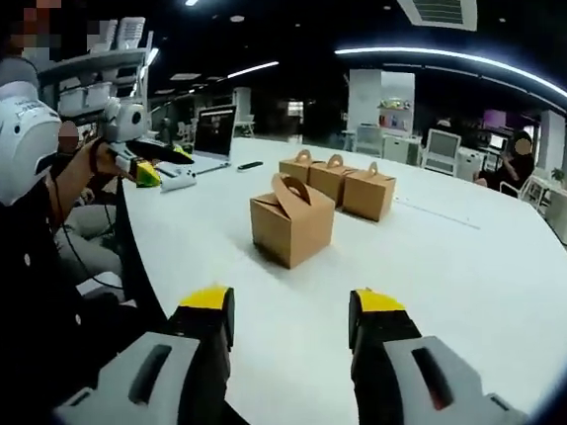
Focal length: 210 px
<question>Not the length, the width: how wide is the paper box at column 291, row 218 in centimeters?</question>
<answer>13.1 centimeters</answer>
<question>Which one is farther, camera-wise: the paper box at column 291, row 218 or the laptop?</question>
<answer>the laptop</answer>
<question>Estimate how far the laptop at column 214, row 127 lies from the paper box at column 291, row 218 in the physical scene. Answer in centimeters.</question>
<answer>79.2 centimeters</answer>
